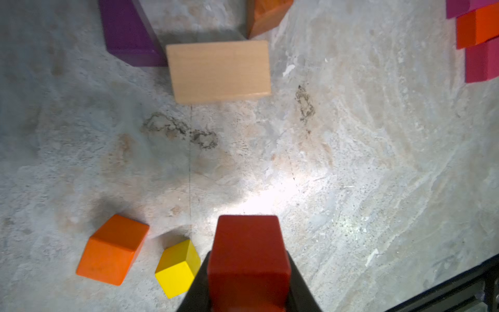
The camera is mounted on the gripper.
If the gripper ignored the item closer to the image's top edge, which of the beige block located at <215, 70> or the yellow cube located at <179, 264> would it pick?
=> the yellow cube
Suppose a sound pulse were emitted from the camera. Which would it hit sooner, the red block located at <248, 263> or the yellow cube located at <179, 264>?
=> the red block
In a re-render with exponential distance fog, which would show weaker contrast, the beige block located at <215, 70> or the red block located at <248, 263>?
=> the beige block
